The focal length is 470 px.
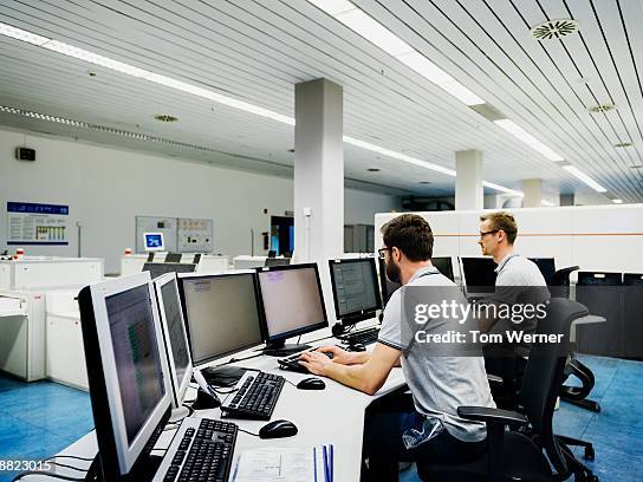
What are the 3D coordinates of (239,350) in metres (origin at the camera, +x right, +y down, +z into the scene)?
(-0.37, 0.50, 2.13)

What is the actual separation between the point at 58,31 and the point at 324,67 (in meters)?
2.38

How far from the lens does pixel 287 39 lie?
13.5 ft

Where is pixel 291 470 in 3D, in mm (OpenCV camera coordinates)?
(-77, 594, 1208)

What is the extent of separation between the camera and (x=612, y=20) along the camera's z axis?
3616 mm

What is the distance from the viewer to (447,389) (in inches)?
67.1

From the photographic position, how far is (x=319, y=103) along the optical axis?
5073 millimetres

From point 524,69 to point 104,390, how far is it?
16.3ft

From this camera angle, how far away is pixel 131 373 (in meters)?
1.04

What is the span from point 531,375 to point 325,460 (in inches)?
43.7

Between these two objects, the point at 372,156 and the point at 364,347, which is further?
the point at 372,156

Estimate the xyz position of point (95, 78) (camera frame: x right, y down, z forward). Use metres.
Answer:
(-2.48, -1.79, 5.20)

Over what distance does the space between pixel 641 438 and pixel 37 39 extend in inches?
230

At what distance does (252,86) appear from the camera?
17.5 ft

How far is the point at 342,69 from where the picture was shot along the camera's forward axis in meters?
4.79

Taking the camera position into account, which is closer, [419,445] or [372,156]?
[419,445]

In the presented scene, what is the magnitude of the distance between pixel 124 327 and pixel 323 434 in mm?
760

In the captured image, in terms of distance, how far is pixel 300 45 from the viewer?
4226mm

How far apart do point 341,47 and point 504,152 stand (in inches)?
211

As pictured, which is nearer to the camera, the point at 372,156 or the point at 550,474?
the point at 550,474

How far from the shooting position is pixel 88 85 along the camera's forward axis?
17.8 feet

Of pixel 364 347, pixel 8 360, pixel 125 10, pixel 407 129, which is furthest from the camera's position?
pixel 407 129

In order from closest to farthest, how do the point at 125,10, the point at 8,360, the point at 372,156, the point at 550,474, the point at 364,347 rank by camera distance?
the point at 550,474 → the point at 364,347 → the point at 125,10 → the point at 8,360 → the point at 372,156
